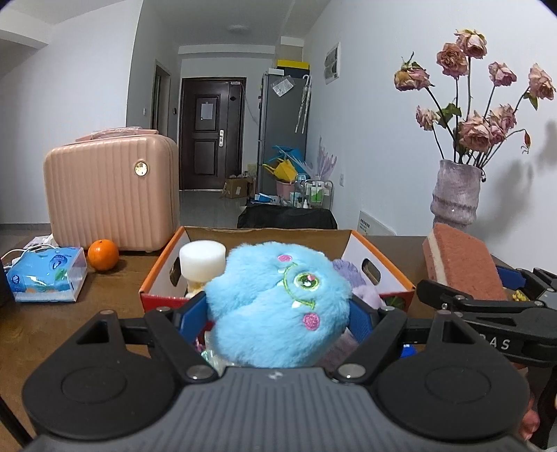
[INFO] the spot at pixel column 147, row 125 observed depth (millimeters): 2738
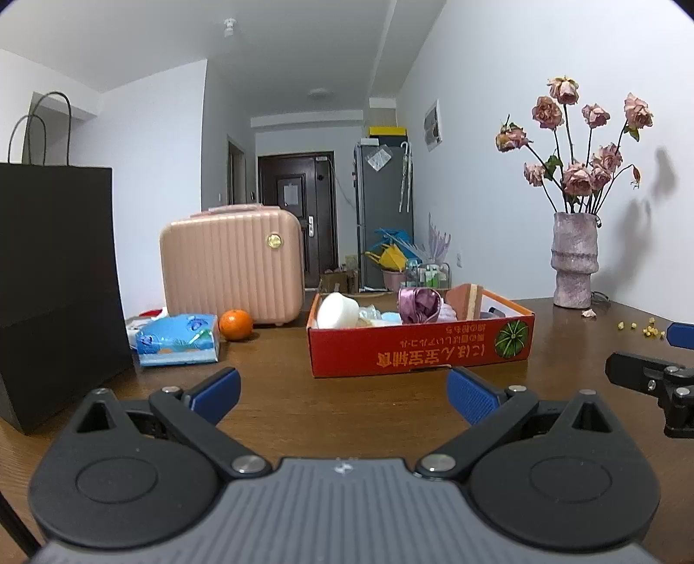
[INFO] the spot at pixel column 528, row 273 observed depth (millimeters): 1219
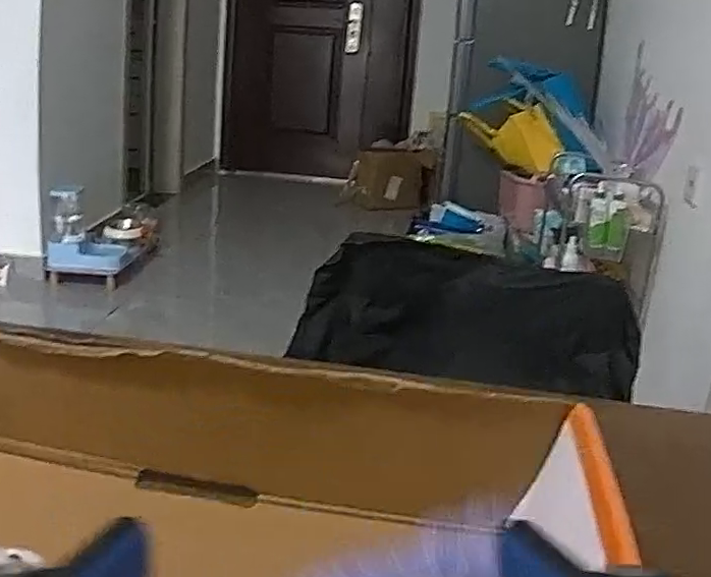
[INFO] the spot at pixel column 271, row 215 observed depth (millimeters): 3880
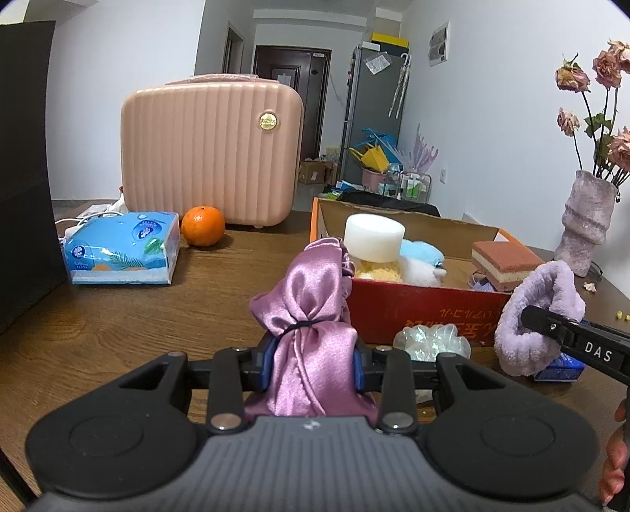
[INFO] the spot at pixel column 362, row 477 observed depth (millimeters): 43
